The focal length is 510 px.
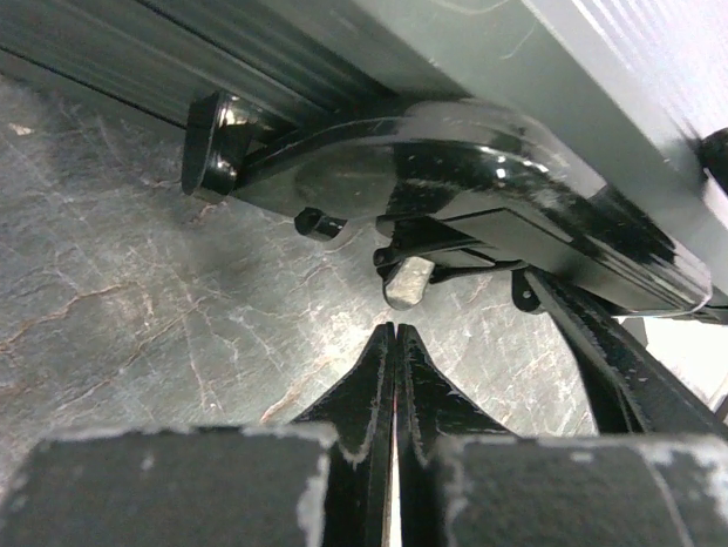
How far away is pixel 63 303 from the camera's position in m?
0.12

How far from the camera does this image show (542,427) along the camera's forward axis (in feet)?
0.85

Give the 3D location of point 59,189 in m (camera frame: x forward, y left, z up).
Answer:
(0.123, 0.071, 0.020)

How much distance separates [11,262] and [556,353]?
0.24 m

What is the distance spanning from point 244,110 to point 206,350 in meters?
0.07

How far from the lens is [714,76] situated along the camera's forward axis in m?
0.14

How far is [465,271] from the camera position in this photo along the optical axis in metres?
0.16

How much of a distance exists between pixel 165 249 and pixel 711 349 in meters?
0.51

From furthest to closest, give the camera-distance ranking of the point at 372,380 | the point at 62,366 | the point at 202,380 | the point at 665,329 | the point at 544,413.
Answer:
the point at 665,329 > the point at 544,413 > the point at 202,380 > the point at 62,366 > the point at 372,380

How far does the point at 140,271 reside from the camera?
134 mm

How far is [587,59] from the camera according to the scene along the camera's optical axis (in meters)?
0.09

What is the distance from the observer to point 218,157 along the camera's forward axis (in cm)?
9.7

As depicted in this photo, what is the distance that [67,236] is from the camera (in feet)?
0.41

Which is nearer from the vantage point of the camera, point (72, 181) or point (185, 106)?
point (185, 106)

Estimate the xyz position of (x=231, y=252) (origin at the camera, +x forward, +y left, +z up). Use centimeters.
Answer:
(15.0, 3.8, 0.6)

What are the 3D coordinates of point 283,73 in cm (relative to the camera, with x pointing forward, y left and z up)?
(8.3, 1.3, 3.2)

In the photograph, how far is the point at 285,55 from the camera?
0.257 feet

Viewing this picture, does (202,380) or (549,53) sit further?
(202,380)

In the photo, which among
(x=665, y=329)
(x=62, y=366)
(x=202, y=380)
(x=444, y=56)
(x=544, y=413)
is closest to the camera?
(x=444, y=56)

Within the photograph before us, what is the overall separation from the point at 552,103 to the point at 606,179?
0.03 metres

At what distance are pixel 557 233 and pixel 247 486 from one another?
0.249 ft

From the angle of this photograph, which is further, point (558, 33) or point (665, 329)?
point (665, 329)

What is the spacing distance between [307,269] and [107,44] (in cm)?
9.1
